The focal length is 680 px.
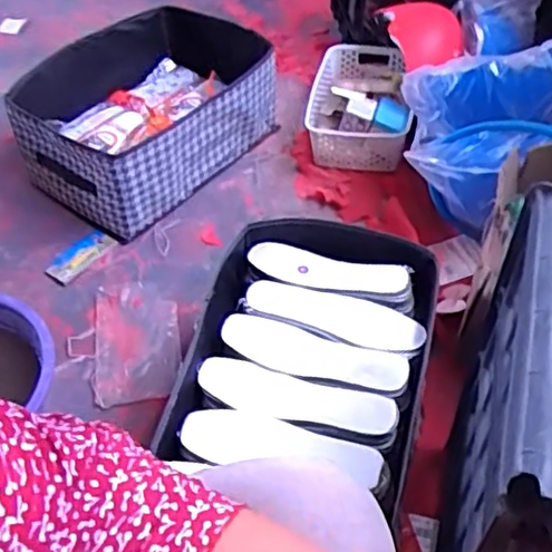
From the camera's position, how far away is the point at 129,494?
340 mm

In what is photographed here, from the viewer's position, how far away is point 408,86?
1.080 meters

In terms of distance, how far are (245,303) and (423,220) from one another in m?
0.452

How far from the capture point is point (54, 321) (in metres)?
1.086

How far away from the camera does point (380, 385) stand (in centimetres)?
81.2

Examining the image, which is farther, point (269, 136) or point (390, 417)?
point (269, 136)

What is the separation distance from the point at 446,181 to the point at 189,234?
1.503 feet

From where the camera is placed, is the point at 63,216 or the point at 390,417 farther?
the point at 63,216

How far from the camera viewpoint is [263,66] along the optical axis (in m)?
1.242

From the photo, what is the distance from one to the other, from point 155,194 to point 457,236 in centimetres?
52.9

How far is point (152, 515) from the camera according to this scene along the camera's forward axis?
13.04 inches

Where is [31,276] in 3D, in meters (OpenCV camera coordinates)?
(-0.421, 0.000, 1.173)

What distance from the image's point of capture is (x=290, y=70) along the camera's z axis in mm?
1585

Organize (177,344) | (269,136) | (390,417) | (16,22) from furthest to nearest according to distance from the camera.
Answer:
(16,22), (269,136), (177,344), (390,417)

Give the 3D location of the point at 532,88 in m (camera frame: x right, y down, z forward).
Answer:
(0.376, -0.274, 1.011)

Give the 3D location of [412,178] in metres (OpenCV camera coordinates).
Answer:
(0.253, -0.181, 1.280)

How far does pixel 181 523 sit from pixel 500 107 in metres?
0.876

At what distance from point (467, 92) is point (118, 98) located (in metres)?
0.718

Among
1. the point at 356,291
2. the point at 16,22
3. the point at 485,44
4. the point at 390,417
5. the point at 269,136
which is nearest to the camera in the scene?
the point at 390,417

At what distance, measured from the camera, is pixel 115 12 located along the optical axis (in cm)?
171.5

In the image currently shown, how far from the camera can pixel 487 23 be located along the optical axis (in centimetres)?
130.3

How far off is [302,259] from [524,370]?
54.9 centimetres

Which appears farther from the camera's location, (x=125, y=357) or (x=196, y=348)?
(x=125, y=357)
